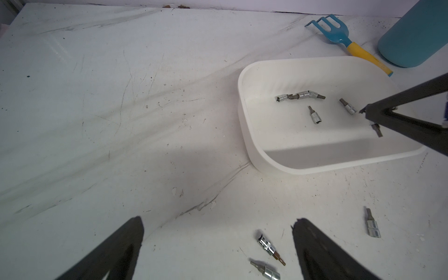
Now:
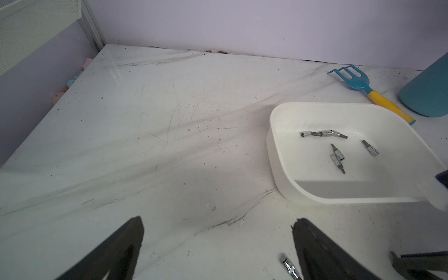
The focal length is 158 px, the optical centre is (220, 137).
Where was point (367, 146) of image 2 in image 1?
[345, 105]
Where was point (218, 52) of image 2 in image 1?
[178, 7]
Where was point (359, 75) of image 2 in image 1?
[338, 26]
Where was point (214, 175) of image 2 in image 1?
[179, 156]
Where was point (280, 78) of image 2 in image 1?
[253, 35]
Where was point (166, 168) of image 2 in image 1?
[121, 155]
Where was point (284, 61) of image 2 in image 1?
[257, 15]
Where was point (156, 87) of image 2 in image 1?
[102, 56]
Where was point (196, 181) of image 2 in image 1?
[159, 166]
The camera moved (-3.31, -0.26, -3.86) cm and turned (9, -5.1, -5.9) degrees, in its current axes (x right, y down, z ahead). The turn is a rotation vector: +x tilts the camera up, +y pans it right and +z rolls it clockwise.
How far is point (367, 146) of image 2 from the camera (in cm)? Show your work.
In image 1: (345, 105)
Lens distortion: small
Without the rotation = (345, 105) rotated by (-9, 5.1, 5.9) degrees = (369, 143)
Disparity in y = 143 - 146 = -3 px, too small to triangulate
Depth ~ 31.4 cm
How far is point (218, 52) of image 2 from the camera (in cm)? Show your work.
In image 1: (178, 7)
Lens distortion: small, but non-square pixels can throw off triangulation
Depth ~ 48.9 cm
